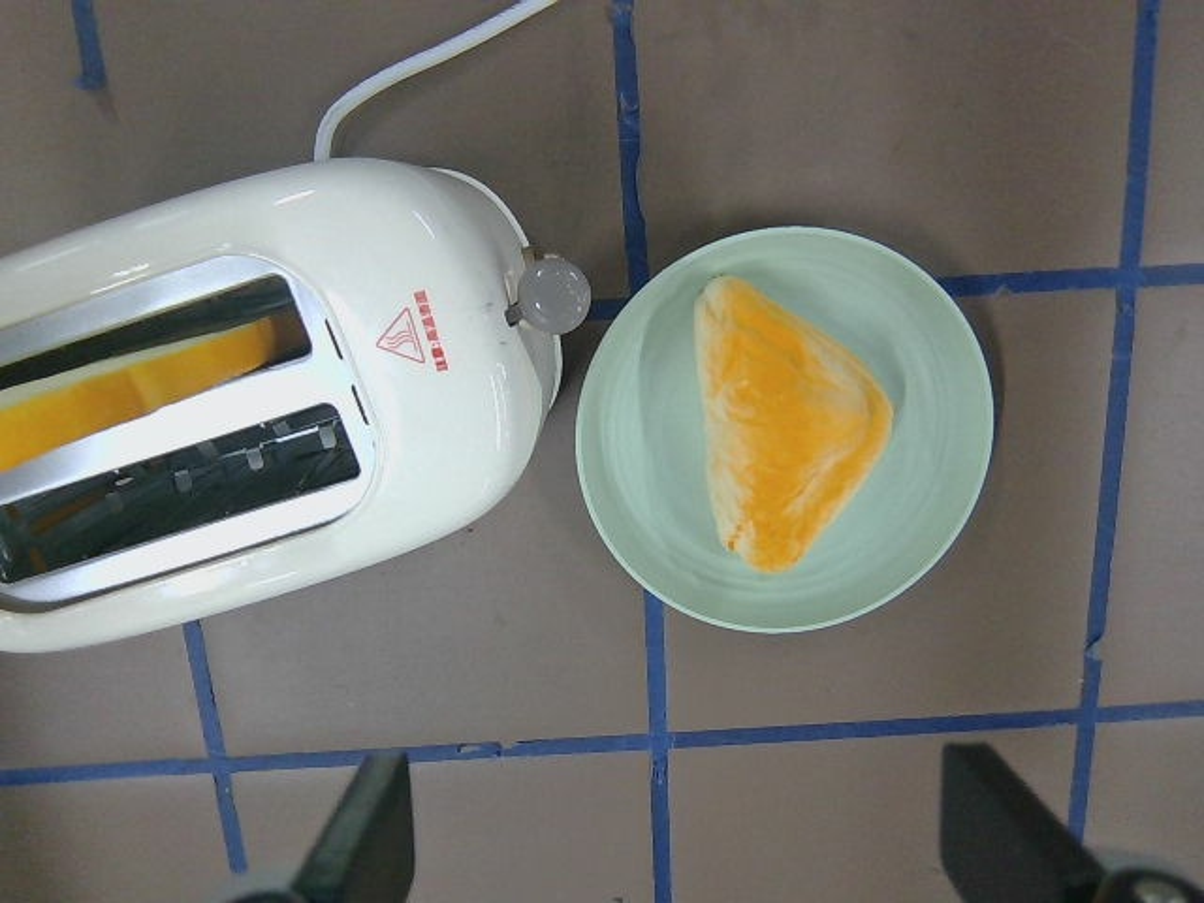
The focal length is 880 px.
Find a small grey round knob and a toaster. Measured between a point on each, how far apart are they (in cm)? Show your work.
Small grey round knob: at (554, 290), depth: about 28.0 cm
Toaster: at (277, 377), depth: about 27.2 cm
Gap across the image: about 9.0 cm
Depth gap = 28.0 - 27.2 = 0.8 cm
Distance = sqrt(gap across the image^2 + depth gap^2) = sqrt(9.0^2 + 0.8^2) = 9.0 cm
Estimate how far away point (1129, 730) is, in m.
0.477
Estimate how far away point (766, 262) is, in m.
0.399
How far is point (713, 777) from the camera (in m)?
0.484
